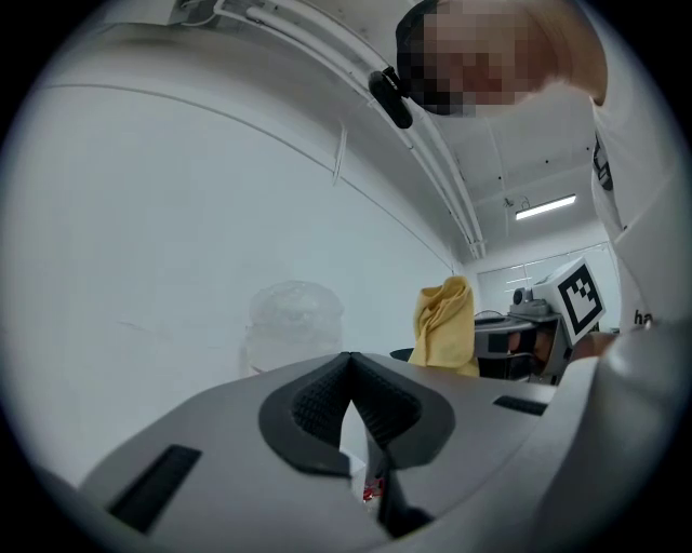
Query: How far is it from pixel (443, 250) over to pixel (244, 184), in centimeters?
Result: ~243.2 cm
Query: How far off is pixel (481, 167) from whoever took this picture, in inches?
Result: ~79.3 in
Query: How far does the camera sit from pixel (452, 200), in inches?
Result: ~65.6 in
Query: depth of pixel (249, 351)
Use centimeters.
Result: ~31.0 cm
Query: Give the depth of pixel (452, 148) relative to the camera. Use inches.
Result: ~72.5 in
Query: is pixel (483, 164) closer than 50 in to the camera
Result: no
